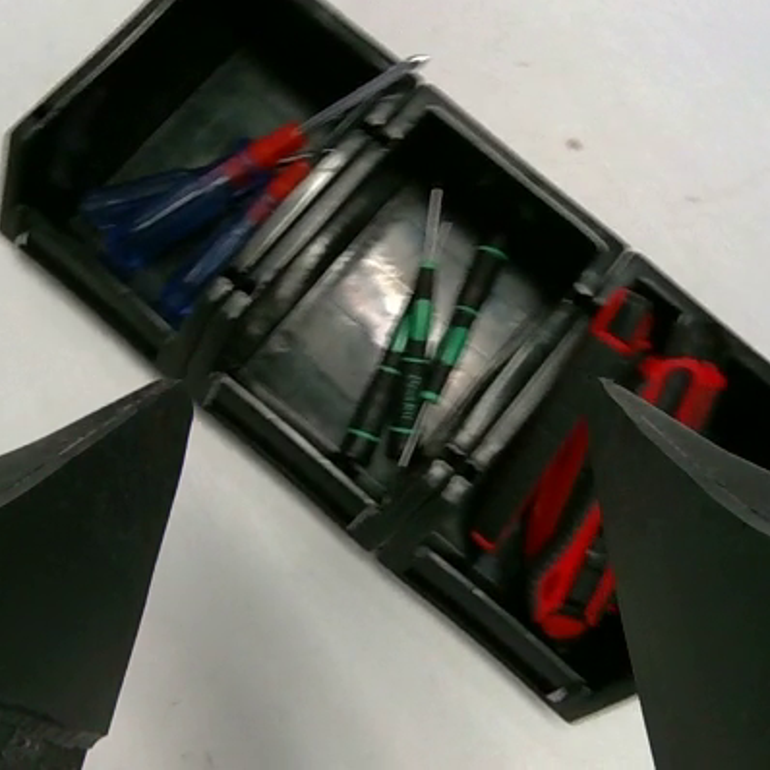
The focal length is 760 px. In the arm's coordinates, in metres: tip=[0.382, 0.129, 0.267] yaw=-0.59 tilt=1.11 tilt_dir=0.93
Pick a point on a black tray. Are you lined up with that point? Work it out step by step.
Black tray: at (231, 53)
Going straight down, the gripper lands at: (361, 453)
Offset right in the image ≈ -0.077 m
Offset up in the image ≈ 0.216 m
Image right, in the arm's axes = (cos(yaw), sin(yaw)) = (cos(-0.59), sin(-0.59)) = (0.831, -0.556)
Image up, in the arm's axes = (-sin(yaw), cos(yaw)) = (0.556, 0.831)
Move = offset right · image right + offset up · image up = -0.077 · (0.831, -0.556) + 0.216 · (0.556, 0.831) = (0.056, 0.222) m
Goal = tip + move = (0.382, 0.129) + (0.056, 0.222) = (0.438, 0.351) m
Length of the move = √(0.056² + 0.222²) = 0.229 m
Lined up (within 0.02 m)? 0.229 ≥ 0.02, so no
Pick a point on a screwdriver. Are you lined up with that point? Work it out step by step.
Screwdriver: at (171, 219)
Going straight down, the gripper lands at: (361, 453)
Offset right in the image ≈ -0.096 m
Offset up in the image ≈ 0.111 m
Image right, in the arm's axes = (cos(yaw), sin(yaw)) = (cos(-0.59), sin(-0.59)) = (0.831, -0.556)
Image up, in the arm's axes = (-sin(yaw), cos(yaw)) = (0.556, 0.831)
Move = offset right · image right + offset up · image up = -0.096 · (0.831, -0.556) + 0.111 · (0.556, 0.831) = (-0.018, 0.146) m
Goal = tip + move = (0.382, 0.129) + (-0.018, 0.146) = (0.364, 0.275) m
Length of the move = √((-0.018)² + 0.146²) = 0.147 m
Lined up (within 0.02 m)? 0.147 ≥ 0.02, so no
